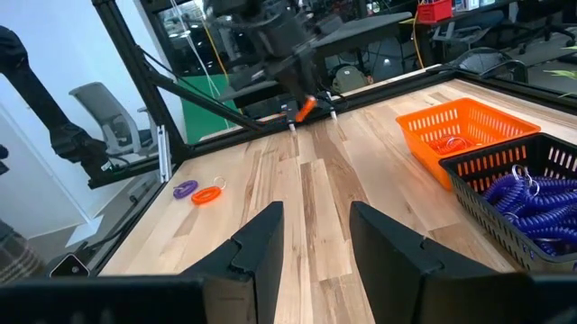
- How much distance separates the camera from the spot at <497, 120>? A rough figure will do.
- 373 millimetres or so.
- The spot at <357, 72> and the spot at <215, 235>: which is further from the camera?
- It would be the spot at <357, 72>.
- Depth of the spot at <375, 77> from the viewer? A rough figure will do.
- Its depth is about 3076 millimetres.
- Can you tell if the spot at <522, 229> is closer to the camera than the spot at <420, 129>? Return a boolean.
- True
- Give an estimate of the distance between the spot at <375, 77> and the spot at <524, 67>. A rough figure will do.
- They're about 2637 millimetres apart.
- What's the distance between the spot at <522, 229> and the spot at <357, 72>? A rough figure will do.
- Close to 3103 millimetres.
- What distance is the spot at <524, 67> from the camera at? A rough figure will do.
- Roughly 570 millimetres from the viewpoint.
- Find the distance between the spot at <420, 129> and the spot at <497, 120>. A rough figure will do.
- Close to 100 millimetres.
